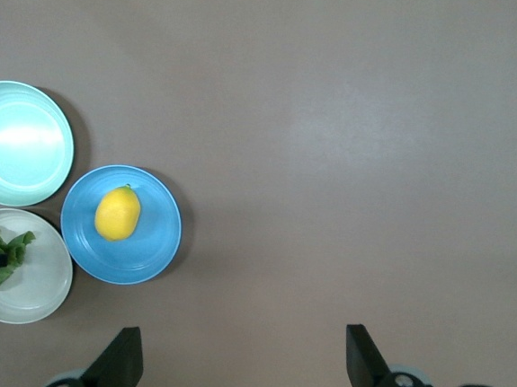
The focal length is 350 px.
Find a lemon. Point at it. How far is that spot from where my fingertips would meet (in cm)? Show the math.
Where the fingertips would meet: at (245, 330), depth ≈ 16.4 cm
Lemon: at (118, 214), depth ≈ 52.0 cm
Ahead = object depth - fingertip depth = 52.0 - 16.4 = 35.6 cm
Right of the fingertips ≈ -21.4 cm
Down from the fingertips ≈ -4.4 cm
Distance = sqrt(ahead^2 + right^2 + down^2) = sqrt(35.6^2 + (-21.4)^2 + (-4.4)^2) = 41.8 cm
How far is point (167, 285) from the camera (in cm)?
59.5
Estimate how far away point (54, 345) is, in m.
0.610
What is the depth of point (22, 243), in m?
0.574
